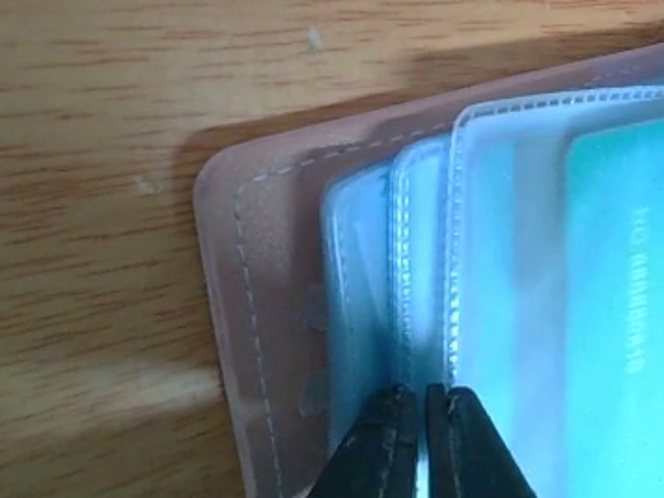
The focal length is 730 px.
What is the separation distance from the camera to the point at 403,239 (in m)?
0.085

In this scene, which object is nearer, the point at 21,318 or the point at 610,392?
the point at 21,318

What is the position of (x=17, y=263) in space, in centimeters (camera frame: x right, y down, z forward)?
(-3.0, 0.1, 7.3)

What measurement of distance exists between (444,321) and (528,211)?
1.7 cm

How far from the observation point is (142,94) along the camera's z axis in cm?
7.3

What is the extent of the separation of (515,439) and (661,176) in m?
0.041

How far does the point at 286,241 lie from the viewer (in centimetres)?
8.5

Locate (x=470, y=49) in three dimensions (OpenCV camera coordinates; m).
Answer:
(0.018, -0.025, 0.090)

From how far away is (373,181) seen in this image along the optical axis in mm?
82

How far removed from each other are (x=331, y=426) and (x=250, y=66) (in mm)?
46

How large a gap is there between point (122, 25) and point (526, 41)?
0.173 ft

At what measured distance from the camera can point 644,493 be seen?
0.114 meters

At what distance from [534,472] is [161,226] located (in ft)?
0.210

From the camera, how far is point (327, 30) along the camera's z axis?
0.079 meters

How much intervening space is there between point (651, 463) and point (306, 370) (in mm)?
59

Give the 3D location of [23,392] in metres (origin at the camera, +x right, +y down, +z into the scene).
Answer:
(-0.031, 0.014, 0.079)

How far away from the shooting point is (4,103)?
6.7cm

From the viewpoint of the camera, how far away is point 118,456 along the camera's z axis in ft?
0.286

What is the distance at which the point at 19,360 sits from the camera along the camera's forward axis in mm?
77

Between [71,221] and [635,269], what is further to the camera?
[635,269]

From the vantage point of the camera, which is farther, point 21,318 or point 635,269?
point 635,269
